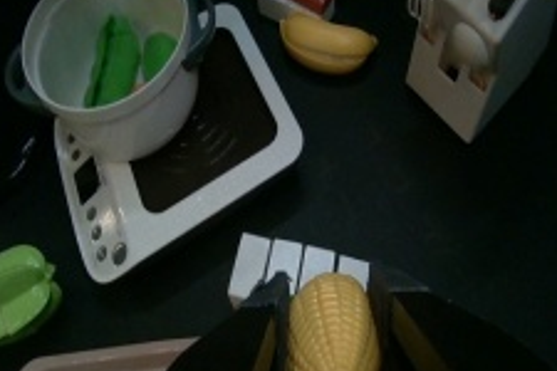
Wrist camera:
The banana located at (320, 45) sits 33.8 cm from the camera.
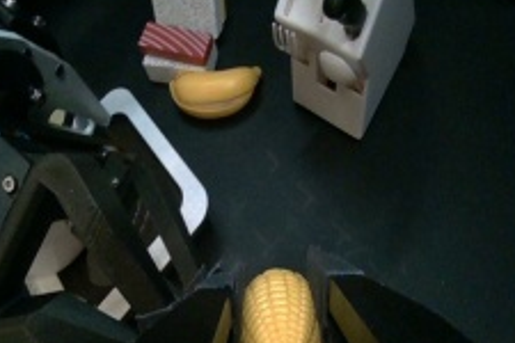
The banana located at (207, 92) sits 33.5 cm from the camera.
